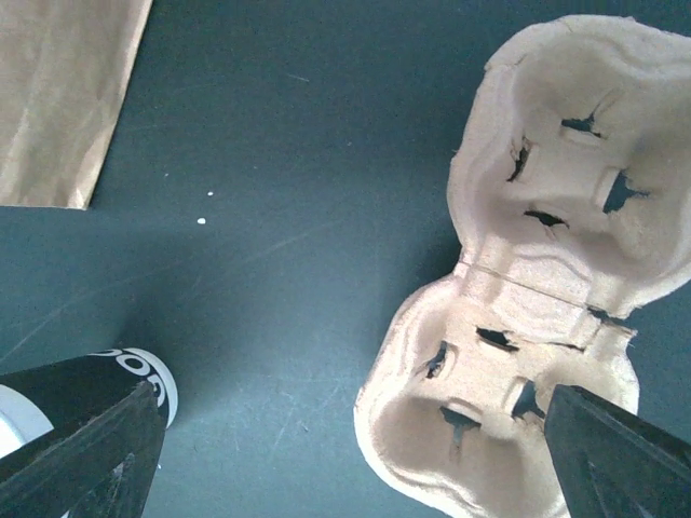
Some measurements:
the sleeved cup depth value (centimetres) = 21.4
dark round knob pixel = not in this picture
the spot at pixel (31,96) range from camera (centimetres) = 20.4
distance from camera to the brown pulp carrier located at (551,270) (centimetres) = 16.9
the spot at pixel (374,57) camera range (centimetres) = 22.6
